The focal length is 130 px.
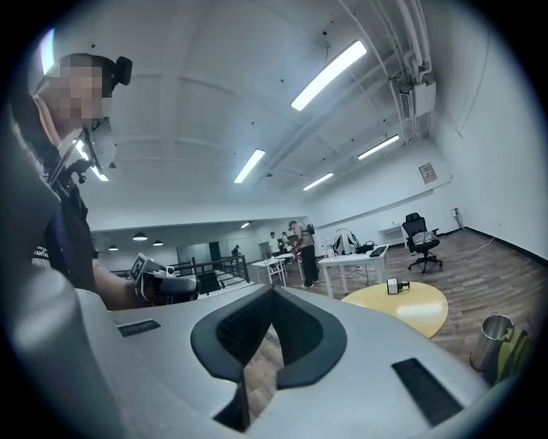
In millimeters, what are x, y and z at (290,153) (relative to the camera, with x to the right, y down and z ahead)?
(555, -1777, 3308)

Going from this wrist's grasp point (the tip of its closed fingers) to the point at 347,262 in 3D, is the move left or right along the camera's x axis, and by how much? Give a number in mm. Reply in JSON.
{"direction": "right", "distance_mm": 1021}

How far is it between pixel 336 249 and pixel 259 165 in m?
3.392

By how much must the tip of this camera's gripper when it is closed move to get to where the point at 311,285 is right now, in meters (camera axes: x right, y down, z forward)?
(1.004, 1.604, 2.758)

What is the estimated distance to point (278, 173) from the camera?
178.15 inches

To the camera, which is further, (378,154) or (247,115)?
(378,154)

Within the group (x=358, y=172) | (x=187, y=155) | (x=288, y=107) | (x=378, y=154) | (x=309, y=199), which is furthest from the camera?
(x=309, y=199)

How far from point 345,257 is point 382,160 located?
4.440 meters

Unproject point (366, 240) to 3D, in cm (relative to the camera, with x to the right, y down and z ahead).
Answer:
(378.5, 87.9, 438.2)

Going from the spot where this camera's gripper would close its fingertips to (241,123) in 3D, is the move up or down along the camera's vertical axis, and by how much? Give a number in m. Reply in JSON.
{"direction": "up", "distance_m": 2.177}

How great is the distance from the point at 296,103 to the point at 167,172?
13.728 ft

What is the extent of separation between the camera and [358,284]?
217.2 cm

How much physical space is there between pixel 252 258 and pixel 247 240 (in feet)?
3.260

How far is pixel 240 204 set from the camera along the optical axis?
15.186 feet

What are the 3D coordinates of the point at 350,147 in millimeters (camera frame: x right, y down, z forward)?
(2469, -2172, 3304)

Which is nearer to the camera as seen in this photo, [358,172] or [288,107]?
[288,107]

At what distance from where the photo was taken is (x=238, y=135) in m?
2.766

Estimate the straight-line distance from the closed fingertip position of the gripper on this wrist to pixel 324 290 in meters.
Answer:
3.034

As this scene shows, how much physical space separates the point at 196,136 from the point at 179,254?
23.331ft

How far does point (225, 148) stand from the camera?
311.6 cm

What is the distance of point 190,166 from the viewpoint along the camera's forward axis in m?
3.486

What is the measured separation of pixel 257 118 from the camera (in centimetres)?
241.3

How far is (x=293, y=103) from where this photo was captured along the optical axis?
1.411m

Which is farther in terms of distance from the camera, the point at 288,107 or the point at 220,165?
the point at 220,165

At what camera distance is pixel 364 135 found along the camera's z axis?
287.6cm

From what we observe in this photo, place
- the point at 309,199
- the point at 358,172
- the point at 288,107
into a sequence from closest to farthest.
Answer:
1. the point at 288,107
2. the point at 358,172
3. the point at 309,199

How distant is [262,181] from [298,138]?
2.223 meters
